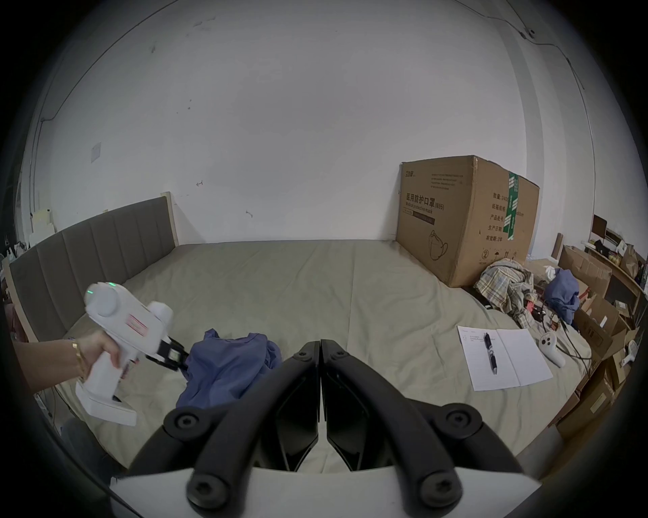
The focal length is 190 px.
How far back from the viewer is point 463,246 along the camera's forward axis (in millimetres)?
574

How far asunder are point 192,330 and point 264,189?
868 millimetres

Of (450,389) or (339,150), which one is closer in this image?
(450,389)

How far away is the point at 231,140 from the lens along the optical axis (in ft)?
2.97

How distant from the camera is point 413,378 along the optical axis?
1.014ft

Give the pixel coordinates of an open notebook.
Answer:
(504, 356)

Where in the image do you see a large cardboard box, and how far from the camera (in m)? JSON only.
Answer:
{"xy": [465, 218], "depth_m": 0.542}

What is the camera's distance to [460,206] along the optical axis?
1.848 feet

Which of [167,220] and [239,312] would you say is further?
[167,220]

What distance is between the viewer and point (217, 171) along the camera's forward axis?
0.97 m

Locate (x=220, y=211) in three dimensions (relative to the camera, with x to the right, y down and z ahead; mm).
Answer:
(-652, -303, 1068)

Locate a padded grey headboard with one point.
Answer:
(95, 253)

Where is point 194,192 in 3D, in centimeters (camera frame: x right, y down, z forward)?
(-83.1, -43.0, 100.5)

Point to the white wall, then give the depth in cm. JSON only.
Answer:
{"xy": [280, 121], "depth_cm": 88.7}

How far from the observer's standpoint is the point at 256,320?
0.47 metres

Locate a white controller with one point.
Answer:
(552,347)

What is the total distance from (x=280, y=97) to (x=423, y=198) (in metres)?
0.97

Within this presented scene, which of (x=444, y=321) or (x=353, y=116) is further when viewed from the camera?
(x=353, y=116)

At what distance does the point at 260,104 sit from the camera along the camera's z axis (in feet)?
2.72

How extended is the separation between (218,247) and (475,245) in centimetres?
127.3

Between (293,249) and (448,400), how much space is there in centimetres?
89.5

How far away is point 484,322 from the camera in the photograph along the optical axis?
0.43 metres
